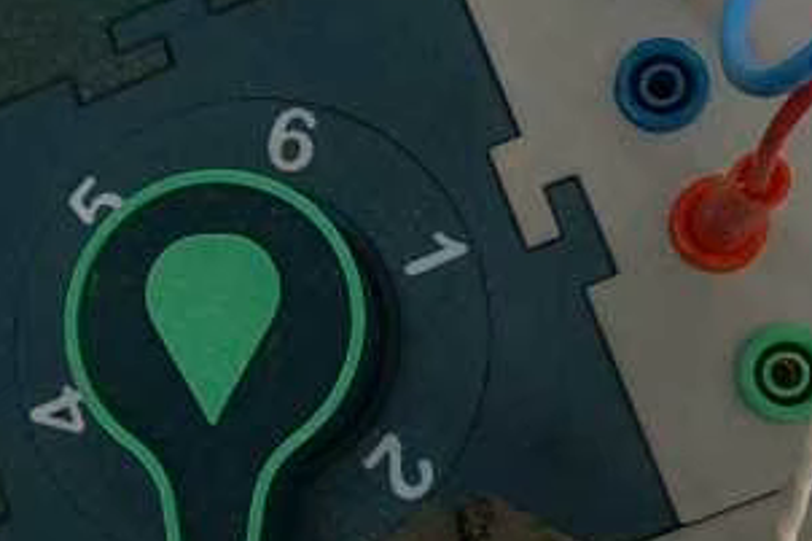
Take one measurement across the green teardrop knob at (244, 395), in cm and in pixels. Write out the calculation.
Actual size ≈ 3.5 cm
Edge pixels: (123, 446), (366, 345)
Size in the image = √((366 - 123)² + (446 - 345)²) = 263 px
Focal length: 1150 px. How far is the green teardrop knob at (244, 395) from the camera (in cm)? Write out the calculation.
Distance from the camera = focal length · actual size / size in the image = 1150 · 3.5 / 263 = 15.3 cm
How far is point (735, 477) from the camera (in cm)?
16.3
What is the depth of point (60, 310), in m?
0.177
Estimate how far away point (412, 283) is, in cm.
17.1
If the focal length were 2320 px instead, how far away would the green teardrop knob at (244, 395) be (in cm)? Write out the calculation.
Distance from the camera = focal length · actual size / size in the image = 2320 · 3.5 / 263 = 30.9 cm
